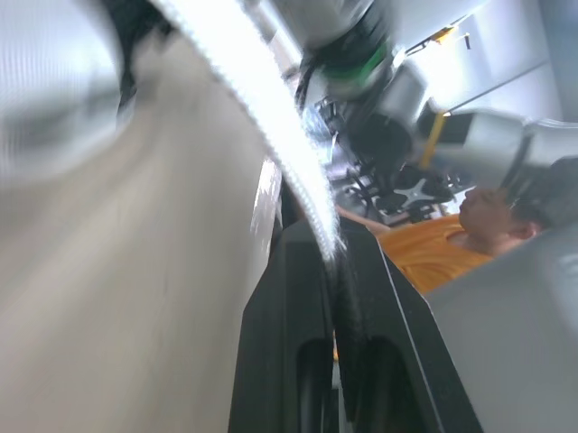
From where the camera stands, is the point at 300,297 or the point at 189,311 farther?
the point at 189,311

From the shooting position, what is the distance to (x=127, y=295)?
0.542 feet

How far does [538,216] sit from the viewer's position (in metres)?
0.291

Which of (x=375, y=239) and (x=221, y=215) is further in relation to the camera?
(x=221, y=215)

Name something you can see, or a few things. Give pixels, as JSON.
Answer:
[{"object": "white strap", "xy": [270, 141]}]

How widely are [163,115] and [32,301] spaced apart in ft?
0.523

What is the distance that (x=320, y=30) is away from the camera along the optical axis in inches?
9.82

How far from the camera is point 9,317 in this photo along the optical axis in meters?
0.122

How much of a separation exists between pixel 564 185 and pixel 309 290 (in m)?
0.302

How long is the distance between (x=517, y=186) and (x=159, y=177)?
0.935ft

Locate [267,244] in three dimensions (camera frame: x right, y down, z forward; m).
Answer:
(-0.018, 0.024, 0.291)

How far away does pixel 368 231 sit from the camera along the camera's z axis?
0.075m

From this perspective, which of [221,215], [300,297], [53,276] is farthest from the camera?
[221,215]

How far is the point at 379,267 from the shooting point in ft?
0.220

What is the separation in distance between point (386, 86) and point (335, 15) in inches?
3.28

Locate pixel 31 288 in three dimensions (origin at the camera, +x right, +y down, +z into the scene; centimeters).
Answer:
(-9.8, 2.8, 13.2)

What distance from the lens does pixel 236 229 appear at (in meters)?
0.262

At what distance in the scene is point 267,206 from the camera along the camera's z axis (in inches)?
12.65
